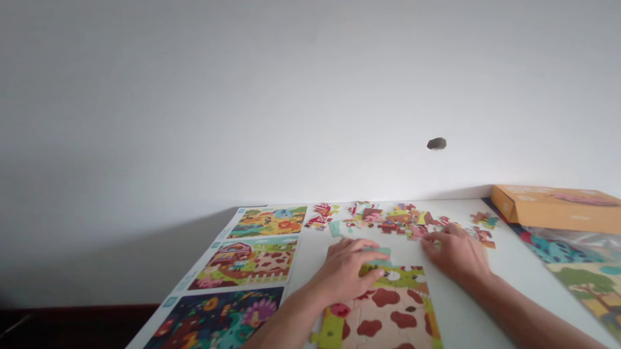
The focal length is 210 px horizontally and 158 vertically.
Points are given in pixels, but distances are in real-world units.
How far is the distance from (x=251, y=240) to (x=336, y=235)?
17.5cm

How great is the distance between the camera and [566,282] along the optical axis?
26.4 cm

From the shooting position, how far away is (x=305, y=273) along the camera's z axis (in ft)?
1.30

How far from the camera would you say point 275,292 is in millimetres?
382

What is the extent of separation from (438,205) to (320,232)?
0.30m

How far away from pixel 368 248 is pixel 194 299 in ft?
0.93

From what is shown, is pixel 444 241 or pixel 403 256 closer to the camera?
pixel 444 241

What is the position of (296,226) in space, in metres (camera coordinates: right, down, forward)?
(-0.026, 0.152, 0.521)

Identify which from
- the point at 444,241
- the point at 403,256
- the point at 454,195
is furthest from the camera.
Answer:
the point at 454,195

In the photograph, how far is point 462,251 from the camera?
300 millimetres

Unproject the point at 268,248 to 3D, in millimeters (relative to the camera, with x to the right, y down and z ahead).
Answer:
(-75, 189, 474)

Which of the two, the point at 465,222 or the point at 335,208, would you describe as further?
the point at 335,208

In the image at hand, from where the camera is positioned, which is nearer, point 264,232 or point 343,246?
point 343,246

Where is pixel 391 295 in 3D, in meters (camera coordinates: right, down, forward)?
(0.123, 0.241, 0.324)

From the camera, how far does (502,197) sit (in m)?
0.40

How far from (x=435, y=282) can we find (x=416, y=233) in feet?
0.39

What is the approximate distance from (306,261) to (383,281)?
0.462 feet

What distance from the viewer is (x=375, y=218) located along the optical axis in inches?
19.11

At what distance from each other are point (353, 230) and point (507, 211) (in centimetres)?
34.0

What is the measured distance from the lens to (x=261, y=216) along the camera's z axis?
1.899 feet

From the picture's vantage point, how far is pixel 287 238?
1.605ft

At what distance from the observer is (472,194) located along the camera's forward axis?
477 mm

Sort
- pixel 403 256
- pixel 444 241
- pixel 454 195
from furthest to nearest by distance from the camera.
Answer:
pixel 454 195 → pixel 403 256 → pixel 444 241
